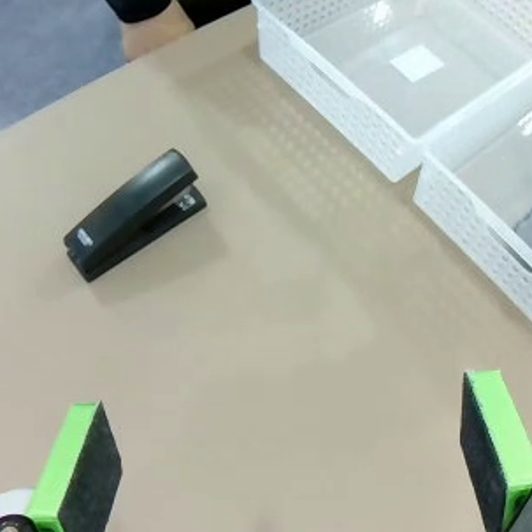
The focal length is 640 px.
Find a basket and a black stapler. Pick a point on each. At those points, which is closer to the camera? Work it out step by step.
Basket: pixel (404, 28), depth ≈ 66.3 cm
Black stapler: pixel (158, 199), depth ≈ 47.8 cm
Compare the depths: 47.8 < 66.3
Closer: black stapler
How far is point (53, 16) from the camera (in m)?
1.96
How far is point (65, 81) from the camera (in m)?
1.81
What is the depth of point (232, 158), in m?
0.56
